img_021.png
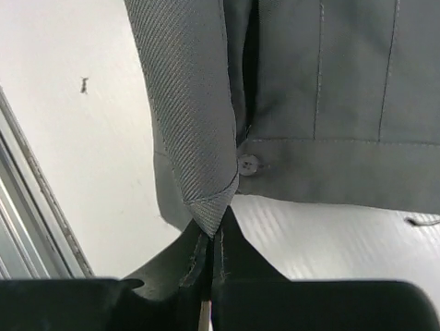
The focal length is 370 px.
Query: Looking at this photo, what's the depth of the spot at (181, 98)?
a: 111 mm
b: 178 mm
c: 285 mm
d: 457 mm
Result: a: 111 mm
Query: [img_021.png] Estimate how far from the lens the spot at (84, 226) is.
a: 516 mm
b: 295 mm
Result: b: 295 mm
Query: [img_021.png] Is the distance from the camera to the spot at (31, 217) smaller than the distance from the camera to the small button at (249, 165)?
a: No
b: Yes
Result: a: No
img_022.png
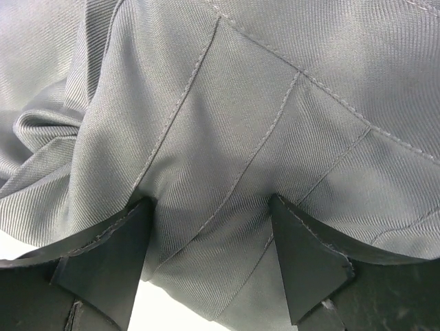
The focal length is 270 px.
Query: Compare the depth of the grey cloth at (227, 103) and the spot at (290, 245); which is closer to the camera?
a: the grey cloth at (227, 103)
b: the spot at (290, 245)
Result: b: the spot at (290, 245)
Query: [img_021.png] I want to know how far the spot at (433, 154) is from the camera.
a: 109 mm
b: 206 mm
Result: b: 206 mm
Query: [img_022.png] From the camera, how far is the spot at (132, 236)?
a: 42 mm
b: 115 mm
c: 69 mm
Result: b: 115 mm
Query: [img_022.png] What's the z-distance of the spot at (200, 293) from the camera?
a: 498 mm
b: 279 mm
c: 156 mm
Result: c: 156 mm
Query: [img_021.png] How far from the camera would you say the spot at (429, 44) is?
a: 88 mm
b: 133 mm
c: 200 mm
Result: c: 200 mm
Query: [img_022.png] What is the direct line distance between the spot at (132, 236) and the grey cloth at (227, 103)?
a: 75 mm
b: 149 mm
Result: a: 75 mm
